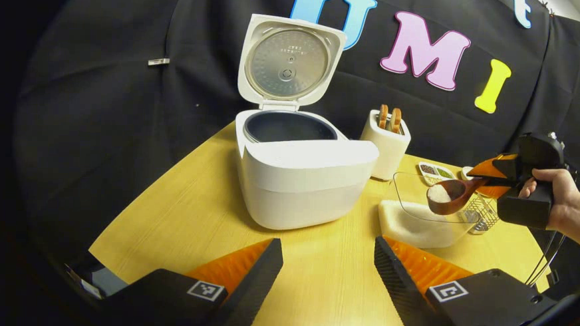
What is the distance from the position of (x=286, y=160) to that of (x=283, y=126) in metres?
0.24

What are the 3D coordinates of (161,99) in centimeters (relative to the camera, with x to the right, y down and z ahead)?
(-56.7, -28.5, 75.5)

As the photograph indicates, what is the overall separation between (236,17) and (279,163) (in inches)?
28.75

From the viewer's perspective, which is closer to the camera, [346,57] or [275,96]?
[275,96]

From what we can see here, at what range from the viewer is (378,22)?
1.852 ft

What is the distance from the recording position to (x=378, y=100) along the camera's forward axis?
73.1 cm

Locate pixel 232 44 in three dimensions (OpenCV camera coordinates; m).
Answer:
(-0.243, -0.498, 0.678)

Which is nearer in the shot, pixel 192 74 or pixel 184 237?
pixel 184 237

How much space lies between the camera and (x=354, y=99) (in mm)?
748

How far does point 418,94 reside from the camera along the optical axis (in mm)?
679

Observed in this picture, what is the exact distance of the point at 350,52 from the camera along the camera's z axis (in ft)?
2.15

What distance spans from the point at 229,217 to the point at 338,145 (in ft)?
0.85

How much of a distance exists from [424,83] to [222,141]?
0.78 metres

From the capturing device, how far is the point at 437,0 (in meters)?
0.43

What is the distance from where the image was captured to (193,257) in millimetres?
297

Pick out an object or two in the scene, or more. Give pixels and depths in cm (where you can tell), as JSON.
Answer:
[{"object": "white rice cooker", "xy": [298, 184], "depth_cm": 30.3}, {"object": "clear rice container", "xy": [421, 222]}, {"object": "wooden spoon", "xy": [455, 193]}]

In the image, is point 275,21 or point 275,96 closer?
point 275,21

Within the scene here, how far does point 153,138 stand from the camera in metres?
0.79
